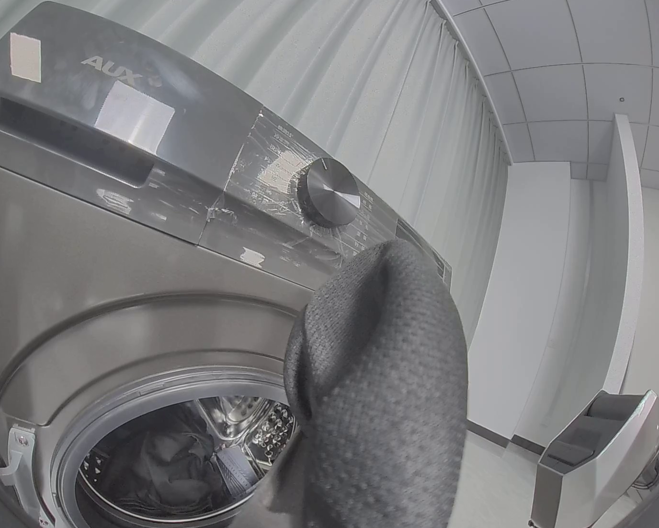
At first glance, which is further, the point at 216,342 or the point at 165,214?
the point at 216,342

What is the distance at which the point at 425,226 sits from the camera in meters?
1.30

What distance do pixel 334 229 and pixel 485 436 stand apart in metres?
2.51

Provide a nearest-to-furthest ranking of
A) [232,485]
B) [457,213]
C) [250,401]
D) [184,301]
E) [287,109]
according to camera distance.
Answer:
[184,301]
[232,485]
[250,401]
[287,109]
[457,213]

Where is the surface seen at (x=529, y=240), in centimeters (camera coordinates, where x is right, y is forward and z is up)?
(202.6, 211.2, 27.4)

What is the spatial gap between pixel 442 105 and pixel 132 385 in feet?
6.12

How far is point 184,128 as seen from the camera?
5.46 inches

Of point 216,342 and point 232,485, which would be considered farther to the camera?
point 232,485

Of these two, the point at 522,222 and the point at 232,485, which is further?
the point at 522,222

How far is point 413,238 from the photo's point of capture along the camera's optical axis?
31.9 centimetres

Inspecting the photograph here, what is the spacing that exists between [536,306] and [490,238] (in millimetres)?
767

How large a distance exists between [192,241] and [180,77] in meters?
0.12

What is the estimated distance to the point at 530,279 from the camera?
1.97 metres

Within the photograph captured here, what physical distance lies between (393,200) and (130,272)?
1.10 meters

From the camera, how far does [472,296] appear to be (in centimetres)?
194.1

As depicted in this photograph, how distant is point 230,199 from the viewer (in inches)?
6.38

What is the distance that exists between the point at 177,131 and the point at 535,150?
342.1 cm

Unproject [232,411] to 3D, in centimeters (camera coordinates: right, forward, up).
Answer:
(-23.8, 51.3, -35.4)

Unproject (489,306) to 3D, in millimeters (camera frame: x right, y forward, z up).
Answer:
(1547, 2127, -387)

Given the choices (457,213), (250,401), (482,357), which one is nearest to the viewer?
(250,401)

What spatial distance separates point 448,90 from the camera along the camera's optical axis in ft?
4.71

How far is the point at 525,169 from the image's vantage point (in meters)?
2.40

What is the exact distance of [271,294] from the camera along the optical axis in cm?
19.8
